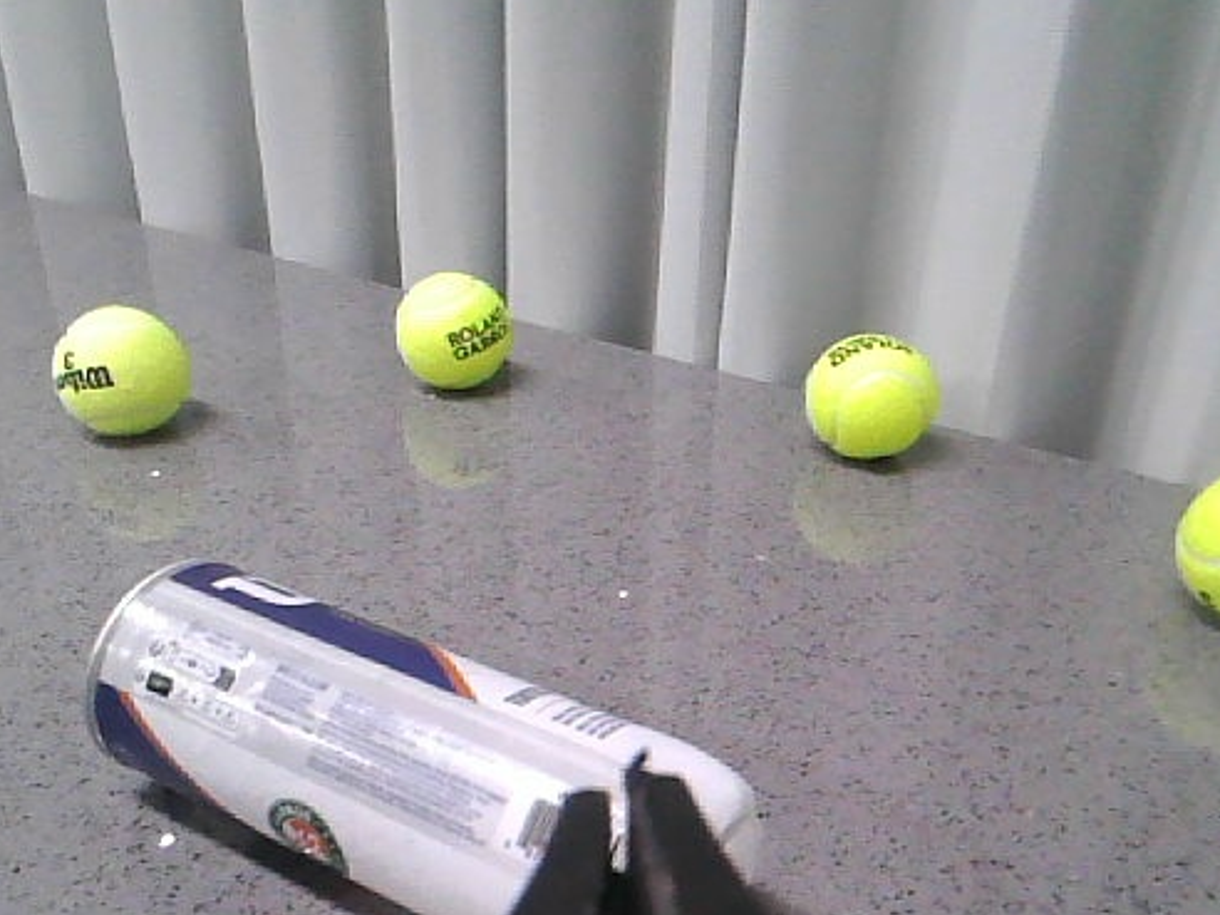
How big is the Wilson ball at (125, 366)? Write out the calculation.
Physical size: about 6.6 cm
Edge pixels: (75, 417), (166, 326)
Size in the image = sqrt((166 - 75)^2 + (417 - 326)^2) = 129 px
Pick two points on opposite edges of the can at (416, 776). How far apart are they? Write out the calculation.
Physical size: about 7.0 cm
Edge pixels: (373, 888), (463, 657)
Size in the image = sqrt((463 - 373)^2 + (888 - 657)^2) = 248 px
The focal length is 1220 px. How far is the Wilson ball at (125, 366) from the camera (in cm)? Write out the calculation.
Distance = focal length * physical size / size in the image = 1220 * 6.6 / 129 = 62.4 cm
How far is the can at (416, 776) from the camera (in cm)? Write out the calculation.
Distance = focal length * physical size / size in the image = 1220 * 7.0 / 248 = 34.4 cm
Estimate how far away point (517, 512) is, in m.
0.598
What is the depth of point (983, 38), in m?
0.623
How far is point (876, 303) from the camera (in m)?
0.726
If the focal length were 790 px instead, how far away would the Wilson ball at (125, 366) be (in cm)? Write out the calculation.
Distance = focal length * physical size / size in the image = 790 * 6.6 / 129 = 40.4 cm
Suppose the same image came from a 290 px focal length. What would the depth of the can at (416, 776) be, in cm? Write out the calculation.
Distance = focal length * physical size / size in the image = 290 * 7.0 / 248 = 8.2 cm
